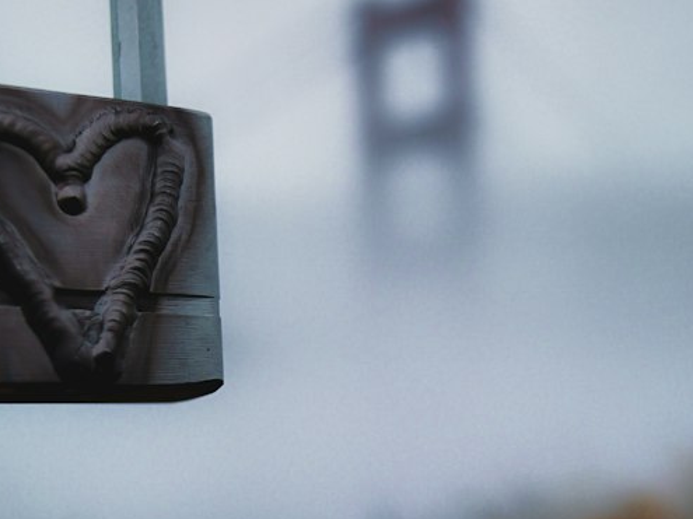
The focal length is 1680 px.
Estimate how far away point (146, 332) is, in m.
0.213
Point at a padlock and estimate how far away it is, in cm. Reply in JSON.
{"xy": [38, 168], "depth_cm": 21.3}
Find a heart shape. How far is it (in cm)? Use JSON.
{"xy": [67, 182], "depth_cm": 21.2}
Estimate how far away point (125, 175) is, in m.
0.218
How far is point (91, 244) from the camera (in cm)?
21.4
